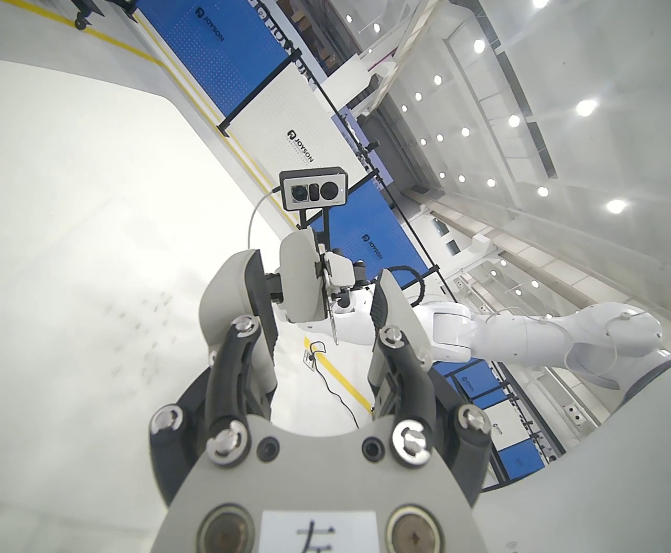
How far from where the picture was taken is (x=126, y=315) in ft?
0.80

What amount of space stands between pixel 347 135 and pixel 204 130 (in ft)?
4.82

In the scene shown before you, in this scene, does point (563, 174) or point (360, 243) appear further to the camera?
point (563, 174)

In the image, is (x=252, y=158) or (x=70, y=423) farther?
(x=252, y=158)

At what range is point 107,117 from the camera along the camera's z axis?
352 millimetres

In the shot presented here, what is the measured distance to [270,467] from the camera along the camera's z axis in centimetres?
5.5

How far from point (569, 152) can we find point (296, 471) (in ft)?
31.63

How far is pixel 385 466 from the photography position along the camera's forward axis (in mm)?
56

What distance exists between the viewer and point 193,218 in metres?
0.42

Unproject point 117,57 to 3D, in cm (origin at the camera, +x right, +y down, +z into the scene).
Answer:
(-151.7, -158.3, 163.3)

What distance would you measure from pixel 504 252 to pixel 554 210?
1.88 metres

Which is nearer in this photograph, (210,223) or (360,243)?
(210,223)

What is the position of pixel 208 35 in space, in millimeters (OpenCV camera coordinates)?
(-1112, -2277, 2201)

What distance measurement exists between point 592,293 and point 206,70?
930.3 centimetres

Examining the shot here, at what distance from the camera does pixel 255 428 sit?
61 mm

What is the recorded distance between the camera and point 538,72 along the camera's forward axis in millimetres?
5895

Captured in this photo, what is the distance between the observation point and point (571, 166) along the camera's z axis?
6.38m

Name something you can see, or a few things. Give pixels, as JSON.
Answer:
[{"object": "key", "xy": [331, 313]}]
